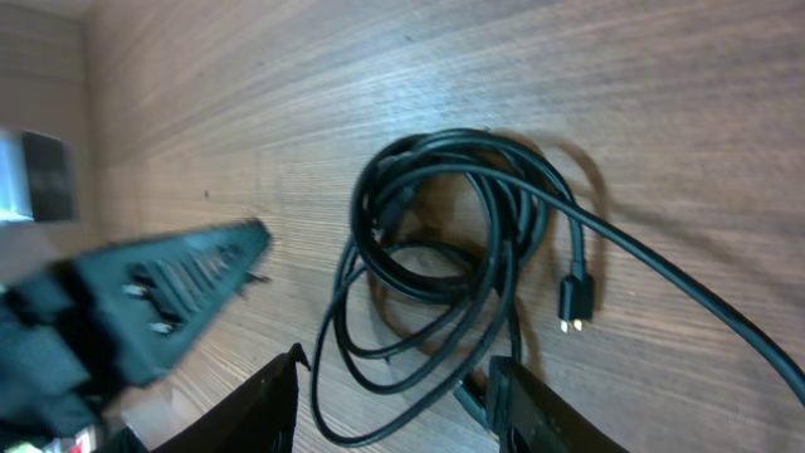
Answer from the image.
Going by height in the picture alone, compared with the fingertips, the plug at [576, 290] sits higher.
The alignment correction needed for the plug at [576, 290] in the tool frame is 8.1 centimeters right and 3.3 centimeters down.
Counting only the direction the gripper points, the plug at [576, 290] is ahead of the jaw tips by 8.6 centimeters.
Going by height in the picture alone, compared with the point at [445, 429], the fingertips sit higher.
